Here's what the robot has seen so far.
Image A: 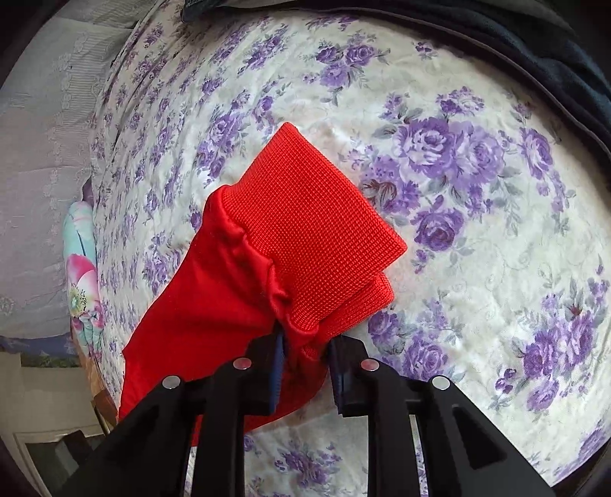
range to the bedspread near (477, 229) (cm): 7.2
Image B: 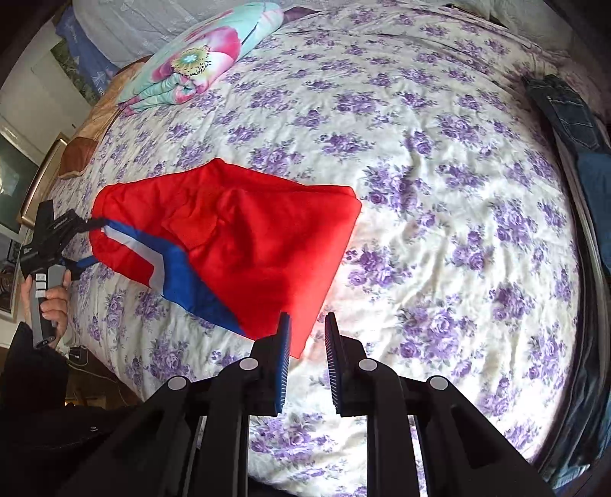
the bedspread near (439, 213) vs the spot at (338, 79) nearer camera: bedspread near (439, 213)
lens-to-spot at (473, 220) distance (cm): 20.8
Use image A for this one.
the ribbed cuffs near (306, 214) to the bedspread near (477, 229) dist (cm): 6.8
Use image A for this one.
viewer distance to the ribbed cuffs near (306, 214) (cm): 9.2
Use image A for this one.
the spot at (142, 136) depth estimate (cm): 31.1
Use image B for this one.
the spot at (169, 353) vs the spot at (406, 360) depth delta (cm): 4.4
